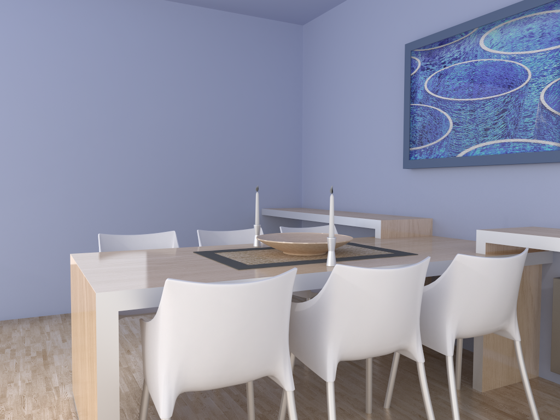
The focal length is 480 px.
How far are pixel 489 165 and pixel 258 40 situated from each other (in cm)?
267

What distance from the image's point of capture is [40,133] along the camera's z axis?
3870 mm

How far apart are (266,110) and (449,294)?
3.19m

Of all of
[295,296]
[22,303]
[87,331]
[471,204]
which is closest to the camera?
[87,331]

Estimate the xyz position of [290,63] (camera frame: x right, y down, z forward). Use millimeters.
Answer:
(102, -1479, 4885)

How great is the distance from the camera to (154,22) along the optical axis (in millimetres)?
4246

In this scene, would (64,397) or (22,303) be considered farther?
(22,303)

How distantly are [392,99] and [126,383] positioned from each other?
107 inches

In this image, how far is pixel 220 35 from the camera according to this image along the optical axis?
4.53 metres

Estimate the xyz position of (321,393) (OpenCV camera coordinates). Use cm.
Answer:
(21, 94, 249)

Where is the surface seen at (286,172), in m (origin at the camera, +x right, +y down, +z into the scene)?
(0.06, -0.38, 4.92)

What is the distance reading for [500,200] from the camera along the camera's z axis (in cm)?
292

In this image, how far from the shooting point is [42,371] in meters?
2.77

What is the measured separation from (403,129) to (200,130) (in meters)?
1.86

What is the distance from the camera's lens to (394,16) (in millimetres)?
3718

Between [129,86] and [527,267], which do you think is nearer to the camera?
[527,267]

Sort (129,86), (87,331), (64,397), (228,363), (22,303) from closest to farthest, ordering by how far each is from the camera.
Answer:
(228,363)
(87,331)
(64,397)
(22,303)
(129,86)

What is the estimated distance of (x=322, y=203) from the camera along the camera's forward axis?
467 cm

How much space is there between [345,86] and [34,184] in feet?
8.95

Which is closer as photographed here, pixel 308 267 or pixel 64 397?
pixel 308 267

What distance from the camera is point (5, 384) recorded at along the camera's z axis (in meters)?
2.59

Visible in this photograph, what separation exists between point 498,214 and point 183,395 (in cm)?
208

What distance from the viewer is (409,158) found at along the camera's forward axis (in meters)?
3.50
